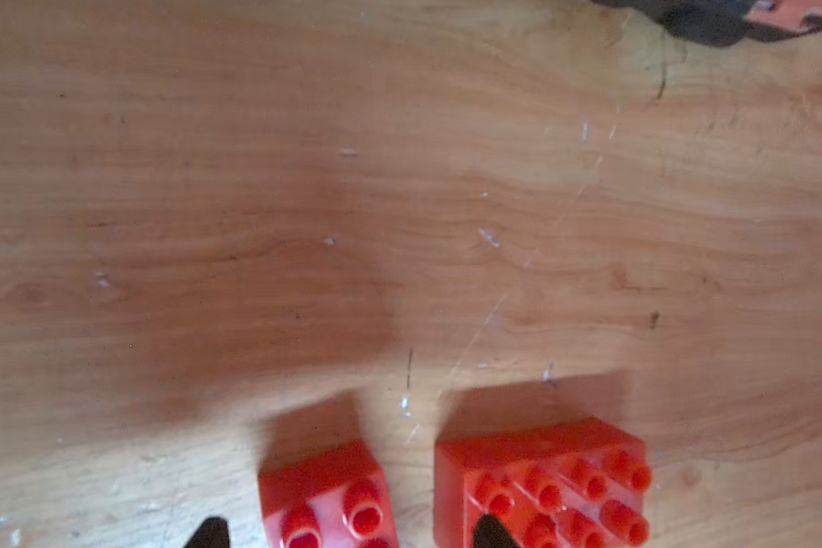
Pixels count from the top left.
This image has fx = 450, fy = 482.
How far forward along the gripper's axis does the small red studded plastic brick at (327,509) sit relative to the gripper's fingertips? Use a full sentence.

Measured along the approach axis, the fingertips are short of the small red studded plastic brick at (327,509) by 1.5 cm.

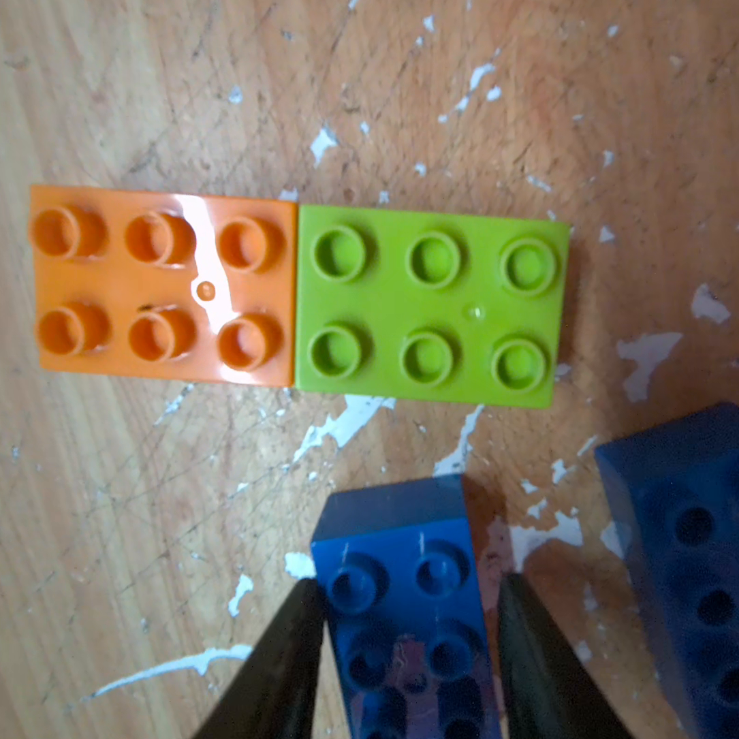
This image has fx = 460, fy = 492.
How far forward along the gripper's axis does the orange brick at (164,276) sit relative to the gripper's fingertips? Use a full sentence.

Measured along the approach axis, the fingertips are short of the orange brick at (164,276) by 1.9 cm.

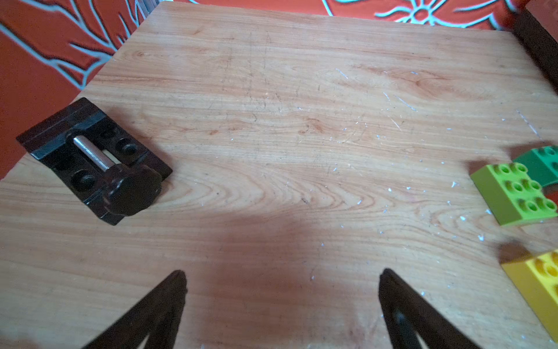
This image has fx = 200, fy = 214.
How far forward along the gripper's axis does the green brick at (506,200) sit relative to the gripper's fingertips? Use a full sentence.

Measured along the approach axis, the fingertips are short of the green brick at (506,200) by 7.2 cm.

